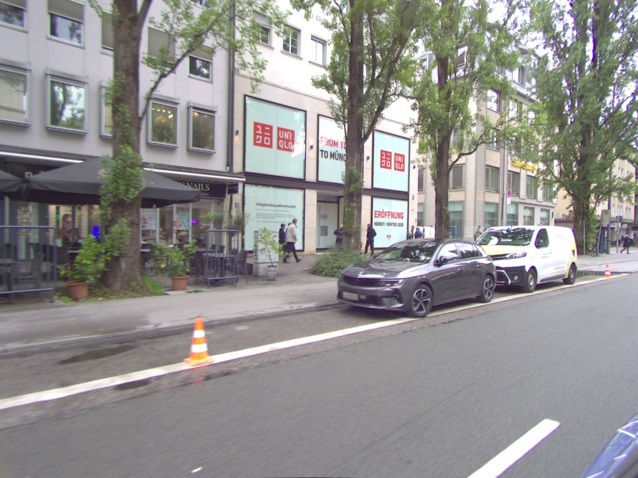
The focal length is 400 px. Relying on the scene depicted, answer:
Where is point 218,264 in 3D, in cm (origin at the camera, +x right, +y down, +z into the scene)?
(-278, 67, 1088)

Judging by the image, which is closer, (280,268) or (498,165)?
(280,268)

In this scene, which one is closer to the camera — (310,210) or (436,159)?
(436,159)

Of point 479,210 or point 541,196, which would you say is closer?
point 479,210

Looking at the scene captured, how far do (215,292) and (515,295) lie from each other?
24.3ft

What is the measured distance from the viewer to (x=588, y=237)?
29.4m

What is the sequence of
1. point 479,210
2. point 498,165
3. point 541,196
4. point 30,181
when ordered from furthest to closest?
point 541,196
point 498,165
point 479,210
point 30,181

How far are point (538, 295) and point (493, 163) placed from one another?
91.2ft

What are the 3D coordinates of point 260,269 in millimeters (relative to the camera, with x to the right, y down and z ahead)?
(-1813, 930, 12325)

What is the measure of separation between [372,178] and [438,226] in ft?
25.7

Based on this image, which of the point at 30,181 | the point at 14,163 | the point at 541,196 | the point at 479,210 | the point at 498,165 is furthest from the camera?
the point at 541,196

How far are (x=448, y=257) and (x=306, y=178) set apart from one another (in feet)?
45.5

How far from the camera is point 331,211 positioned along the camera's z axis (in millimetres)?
25536

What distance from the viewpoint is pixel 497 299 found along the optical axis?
948 cm

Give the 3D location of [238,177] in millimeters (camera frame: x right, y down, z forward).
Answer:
(-3492, -2543, 17043)

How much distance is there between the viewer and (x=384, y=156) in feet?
84.0

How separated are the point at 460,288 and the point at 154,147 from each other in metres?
13.4

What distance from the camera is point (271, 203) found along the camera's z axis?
20.0 metres

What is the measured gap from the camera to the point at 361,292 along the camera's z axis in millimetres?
7346

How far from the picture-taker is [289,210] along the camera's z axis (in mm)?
20692

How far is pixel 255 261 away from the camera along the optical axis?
1241cm

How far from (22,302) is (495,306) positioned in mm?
9410

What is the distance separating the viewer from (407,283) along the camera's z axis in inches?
280
